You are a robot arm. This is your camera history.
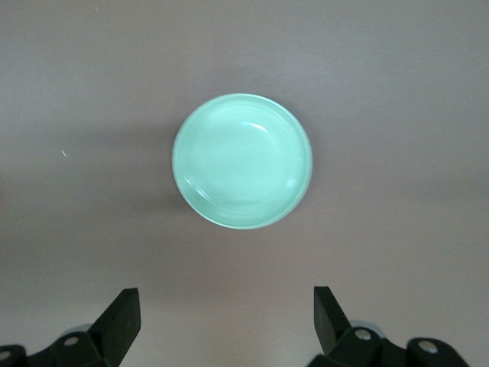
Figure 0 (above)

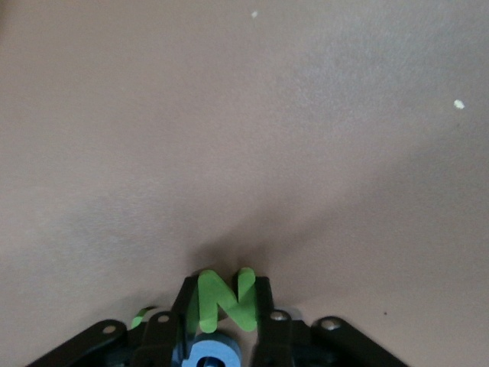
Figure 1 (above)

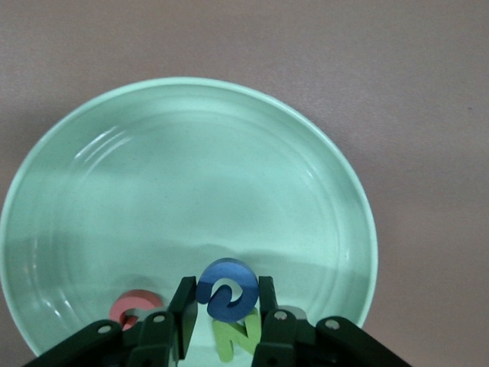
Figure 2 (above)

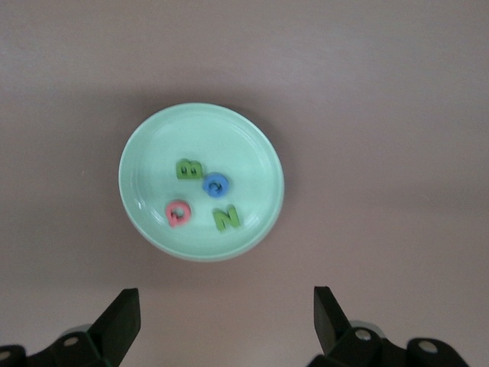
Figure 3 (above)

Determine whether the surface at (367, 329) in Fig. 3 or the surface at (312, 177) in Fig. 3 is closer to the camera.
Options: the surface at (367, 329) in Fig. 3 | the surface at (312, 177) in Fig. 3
the surface at (367, 329) in Fig. 3
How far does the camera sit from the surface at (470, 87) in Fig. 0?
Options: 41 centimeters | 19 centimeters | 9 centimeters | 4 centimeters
41 centimeters
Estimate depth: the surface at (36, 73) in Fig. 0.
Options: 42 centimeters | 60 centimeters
42 centimeters
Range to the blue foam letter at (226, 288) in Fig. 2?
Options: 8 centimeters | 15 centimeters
15 centimeters
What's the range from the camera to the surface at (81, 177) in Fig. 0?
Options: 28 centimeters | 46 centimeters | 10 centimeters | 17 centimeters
46 centimeters
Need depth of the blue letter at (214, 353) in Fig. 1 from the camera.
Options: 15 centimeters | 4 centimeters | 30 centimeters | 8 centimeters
15 centimeters
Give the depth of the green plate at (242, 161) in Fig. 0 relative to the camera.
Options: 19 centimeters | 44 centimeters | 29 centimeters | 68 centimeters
44 centimeters
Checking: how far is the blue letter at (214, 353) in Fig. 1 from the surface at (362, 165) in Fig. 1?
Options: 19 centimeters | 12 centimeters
12 centimeters
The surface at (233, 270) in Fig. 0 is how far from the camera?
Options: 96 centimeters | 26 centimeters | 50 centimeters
50 centimeters
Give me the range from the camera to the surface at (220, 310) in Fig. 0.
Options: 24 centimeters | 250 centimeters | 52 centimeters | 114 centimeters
52 centimeters
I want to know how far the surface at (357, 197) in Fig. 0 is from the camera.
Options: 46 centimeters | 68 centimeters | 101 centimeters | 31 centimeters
46 centimeters
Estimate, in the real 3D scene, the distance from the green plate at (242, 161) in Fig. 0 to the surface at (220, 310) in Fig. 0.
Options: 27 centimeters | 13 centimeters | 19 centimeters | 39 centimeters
27 centimeters
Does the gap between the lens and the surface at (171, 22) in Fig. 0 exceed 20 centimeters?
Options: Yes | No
Yes
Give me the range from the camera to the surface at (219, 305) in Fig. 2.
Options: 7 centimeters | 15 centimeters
15 centimeters
